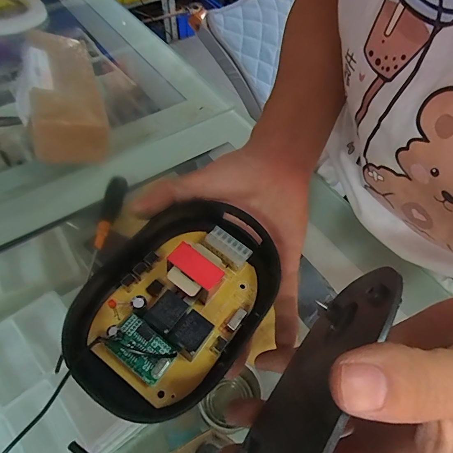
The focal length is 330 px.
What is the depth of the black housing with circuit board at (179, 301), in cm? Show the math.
Endpoints: (88, 395), (259, 224)
Physical span ~ 13.3 cm
Apparent span = sqrt((259 - 88)**2 + (395 - 224)**2) = 242 px
Distance = focal length * physical span / apparent span = 330 * 13.3 / 242 = 18.1 cm
